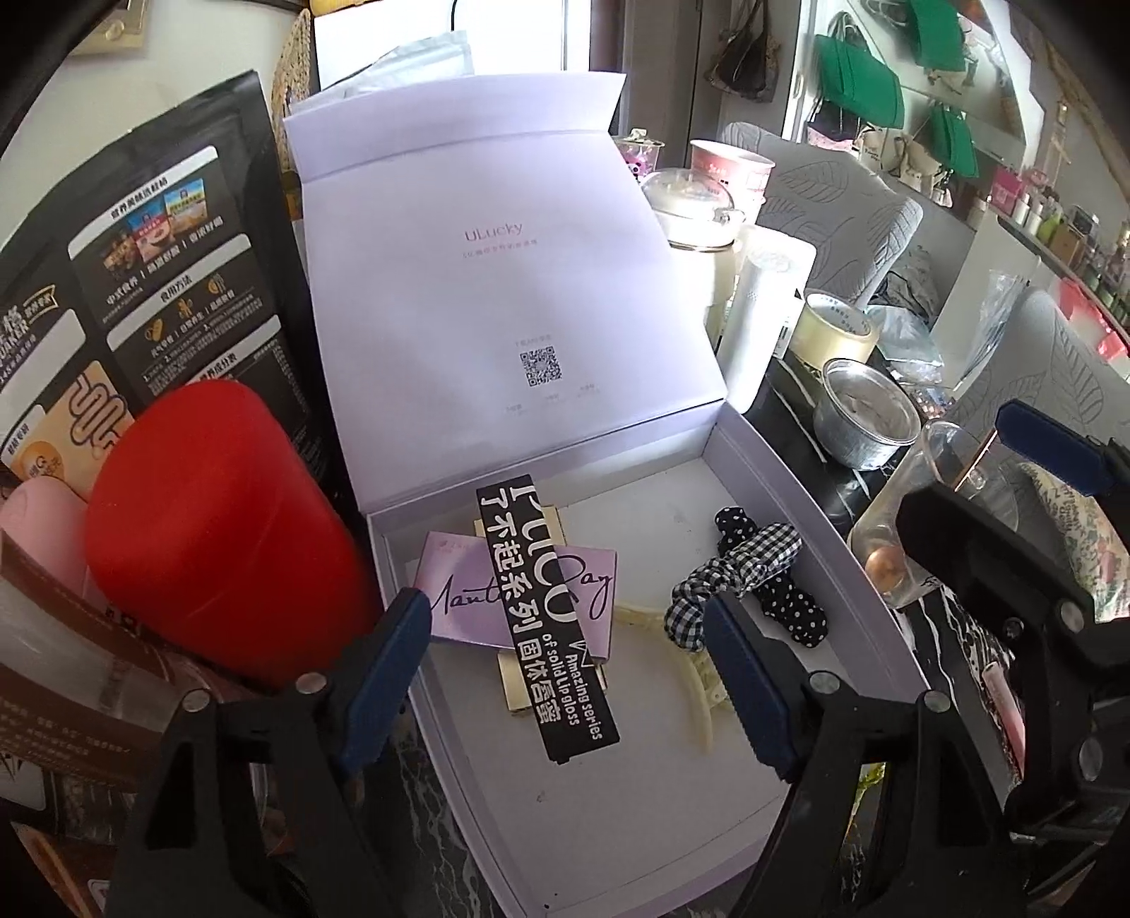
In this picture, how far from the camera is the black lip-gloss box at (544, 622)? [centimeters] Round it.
15 centimeters
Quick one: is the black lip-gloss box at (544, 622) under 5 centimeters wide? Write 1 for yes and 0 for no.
1
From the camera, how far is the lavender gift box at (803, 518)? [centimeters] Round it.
22 centimeters
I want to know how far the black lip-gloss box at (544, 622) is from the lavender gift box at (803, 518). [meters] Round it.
0.16 meters
